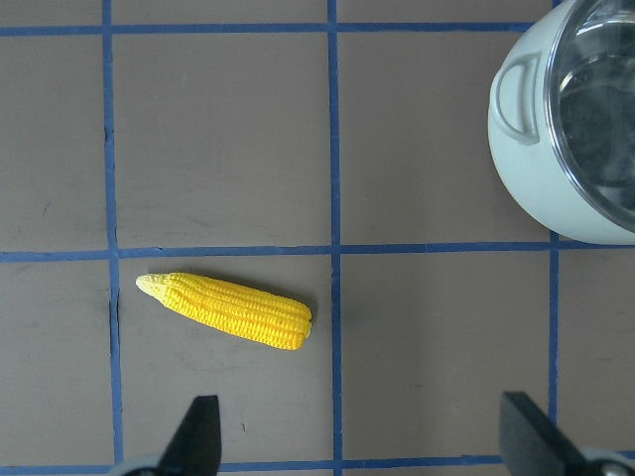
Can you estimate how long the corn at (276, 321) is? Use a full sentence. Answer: Measured along its longest side, the corn at (276, 321) is about 18cm.
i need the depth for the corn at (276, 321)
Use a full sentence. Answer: The distance from the camera to the corn at (276, 321) comes out to 45cm.
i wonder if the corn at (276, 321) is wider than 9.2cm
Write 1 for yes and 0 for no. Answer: 0
